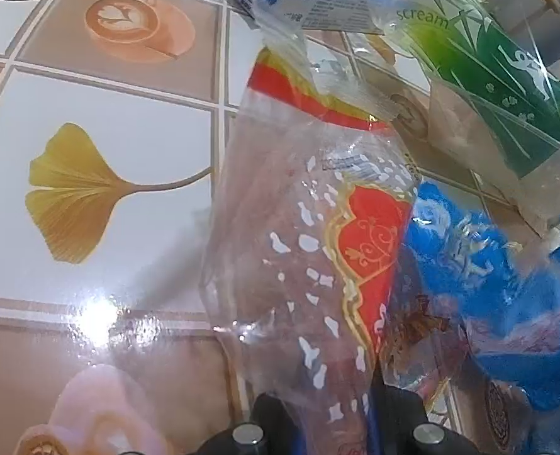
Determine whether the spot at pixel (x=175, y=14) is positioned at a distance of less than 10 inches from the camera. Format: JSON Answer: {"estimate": true}
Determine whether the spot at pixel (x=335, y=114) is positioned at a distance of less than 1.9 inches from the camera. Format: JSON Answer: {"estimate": false}
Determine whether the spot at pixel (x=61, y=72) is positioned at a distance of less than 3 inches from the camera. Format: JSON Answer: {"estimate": false}
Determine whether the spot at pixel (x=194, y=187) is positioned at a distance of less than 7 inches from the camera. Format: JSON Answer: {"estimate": true}
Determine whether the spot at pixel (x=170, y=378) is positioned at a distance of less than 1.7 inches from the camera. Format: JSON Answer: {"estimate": false}
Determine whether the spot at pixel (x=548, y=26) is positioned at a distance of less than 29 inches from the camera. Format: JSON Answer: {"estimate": false}
